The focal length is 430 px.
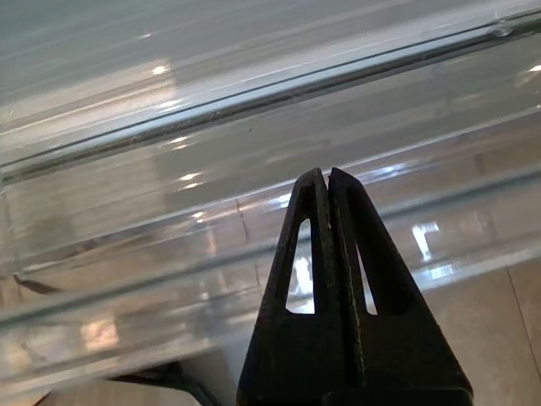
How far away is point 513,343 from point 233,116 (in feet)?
3.412

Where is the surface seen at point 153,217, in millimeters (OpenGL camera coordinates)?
(-79, -10, -300)

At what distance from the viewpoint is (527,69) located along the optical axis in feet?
0.993

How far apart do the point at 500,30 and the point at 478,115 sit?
6.1 cm

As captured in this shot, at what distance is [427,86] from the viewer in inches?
12.17

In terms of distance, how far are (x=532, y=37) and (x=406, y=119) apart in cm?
10.8

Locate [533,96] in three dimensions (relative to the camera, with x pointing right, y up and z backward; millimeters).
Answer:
(191, 77, -304)

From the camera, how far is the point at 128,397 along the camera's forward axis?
0.868 metres

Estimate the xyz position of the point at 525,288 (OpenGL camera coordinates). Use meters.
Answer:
(0.629, -0.210, -1.036)

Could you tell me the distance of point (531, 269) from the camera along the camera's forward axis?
1.030 metres

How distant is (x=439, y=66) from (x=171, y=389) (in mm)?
790

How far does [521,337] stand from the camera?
40.77 inches

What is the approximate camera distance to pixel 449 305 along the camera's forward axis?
105.6 cm

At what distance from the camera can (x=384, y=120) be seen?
12.36 inches

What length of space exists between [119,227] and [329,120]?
164mm

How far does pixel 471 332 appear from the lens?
1.050 m

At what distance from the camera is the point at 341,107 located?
316 millimetres
